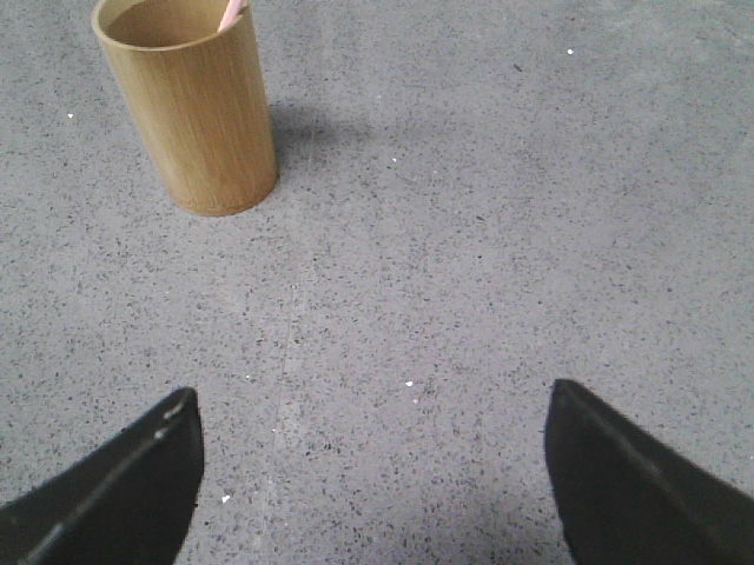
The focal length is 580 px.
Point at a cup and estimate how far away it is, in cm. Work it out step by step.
Position in the image: (186, 75)
Endpoints: (131, 113), (264, 89)
Apparent size = √((264 − 131)² + (113 − 89)²) = 135 px
Physical size ≈ 7.7 cm
Distance from the camera = focal length × physical size ÷ apparent size = 580 × 7.7 ÷ 135 = 33.1 cm
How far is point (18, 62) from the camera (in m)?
0.496
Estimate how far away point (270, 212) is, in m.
0.401
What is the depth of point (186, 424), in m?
0.104
